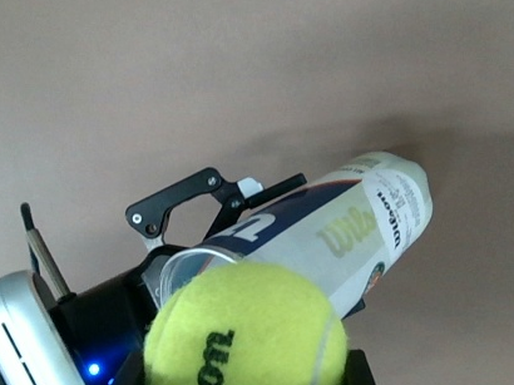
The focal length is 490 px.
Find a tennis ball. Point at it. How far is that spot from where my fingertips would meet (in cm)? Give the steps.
Where the fingertips would meet: pixel (246, 370), depth ≈ 16.4 cm
Tennis ball: pixel (246, 351), depth ≈ 13.1 cm
Forward = object depth - fingertip depth = 13.1 - 16.4 = -3.3 cm
Right of the fingertips ≈ 0.2 cm
Down from the fingertips ≈ -1.7 cm
Total distance = sqrt(forward^2 + right^2 + down^2) = sqrt((-3.3)^2 + 0.2^2 + (-1.7)^2) = 3.7 cm
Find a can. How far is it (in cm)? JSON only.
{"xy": [341, 230], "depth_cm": 24.1}
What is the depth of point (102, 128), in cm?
51.0
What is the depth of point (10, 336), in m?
0.204
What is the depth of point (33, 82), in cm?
53.4
